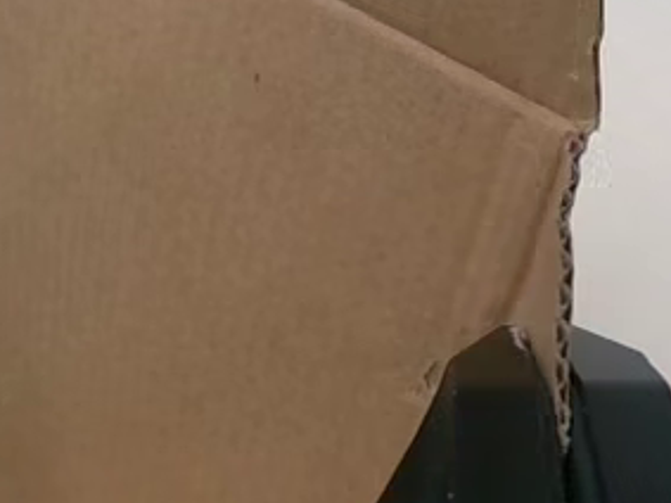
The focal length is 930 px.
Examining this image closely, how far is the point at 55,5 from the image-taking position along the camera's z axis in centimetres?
13.7

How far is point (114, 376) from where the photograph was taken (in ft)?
0.502

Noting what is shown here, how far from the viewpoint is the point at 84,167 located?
14.3 centimetres

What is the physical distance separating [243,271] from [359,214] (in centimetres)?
2.3

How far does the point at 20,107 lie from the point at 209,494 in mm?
66

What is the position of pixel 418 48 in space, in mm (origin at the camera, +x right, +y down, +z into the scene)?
(9, -21, 95)

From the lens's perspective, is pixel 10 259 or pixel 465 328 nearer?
pixel 465 328

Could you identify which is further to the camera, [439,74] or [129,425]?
[129,425]

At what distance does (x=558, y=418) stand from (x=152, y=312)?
8.1 cm

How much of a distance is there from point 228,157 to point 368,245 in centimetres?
2.4

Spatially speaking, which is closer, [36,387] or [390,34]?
[390,34]

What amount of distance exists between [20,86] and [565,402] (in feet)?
0.351

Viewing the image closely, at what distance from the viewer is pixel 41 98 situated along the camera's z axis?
0.478 feet

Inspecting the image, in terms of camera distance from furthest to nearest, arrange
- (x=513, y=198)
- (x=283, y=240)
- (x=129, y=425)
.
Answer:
(x=129, y=425) > (x=283, y=240) > (x=513, y=198)

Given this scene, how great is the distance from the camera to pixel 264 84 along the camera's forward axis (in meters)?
0.112

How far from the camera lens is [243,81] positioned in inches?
4.51

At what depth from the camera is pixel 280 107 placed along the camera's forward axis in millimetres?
111

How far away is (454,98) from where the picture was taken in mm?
94

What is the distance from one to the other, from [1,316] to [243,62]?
0.085m

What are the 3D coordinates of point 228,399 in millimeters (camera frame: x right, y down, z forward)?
(-15, 21, 134)

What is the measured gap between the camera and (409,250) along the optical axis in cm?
10.3

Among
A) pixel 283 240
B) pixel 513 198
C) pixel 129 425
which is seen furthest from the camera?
pixel 129 425

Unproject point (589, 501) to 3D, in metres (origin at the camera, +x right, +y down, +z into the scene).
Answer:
(0.018, 0.018, 0.065)
